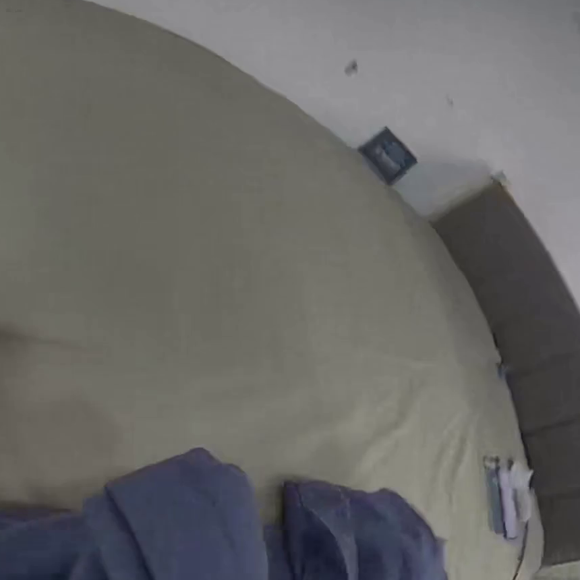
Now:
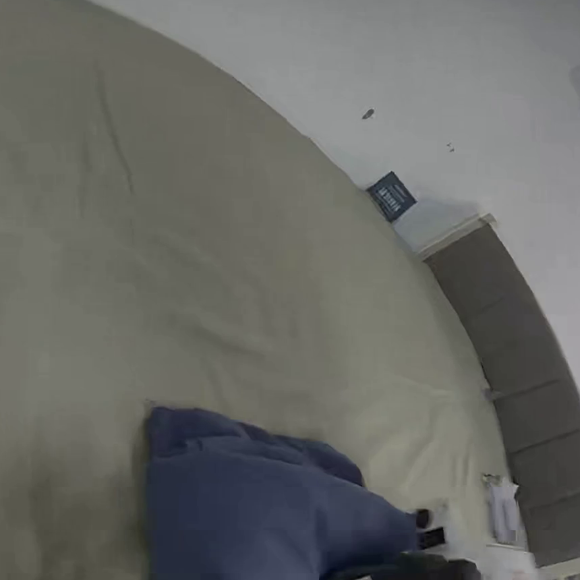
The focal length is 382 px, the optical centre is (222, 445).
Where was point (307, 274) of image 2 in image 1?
[209, 235]
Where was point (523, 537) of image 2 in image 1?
[538, 530]
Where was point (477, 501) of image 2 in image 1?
[474, 490]
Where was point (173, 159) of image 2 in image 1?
[37, 136]
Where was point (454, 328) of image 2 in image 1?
[460, 294]
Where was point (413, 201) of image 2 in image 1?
[413, 161]
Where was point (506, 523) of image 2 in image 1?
[518, 514]
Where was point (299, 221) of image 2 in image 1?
[220, 178]
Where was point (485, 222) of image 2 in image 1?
[497, 180]
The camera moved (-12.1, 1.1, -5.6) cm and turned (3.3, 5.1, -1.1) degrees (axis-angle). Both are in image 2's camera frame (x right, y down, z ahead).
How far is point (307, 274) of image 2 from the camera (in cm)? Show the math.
In image 1: (209, 235)
Lens distortion: too large to triangulate
Depth by eye ≈ 36.0 cm
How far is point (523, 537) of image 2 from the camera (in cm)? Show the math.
In image 1: (538, 530)
Lens distortion: too large to triangulate
Depth by eye ≈ 77.0 cm
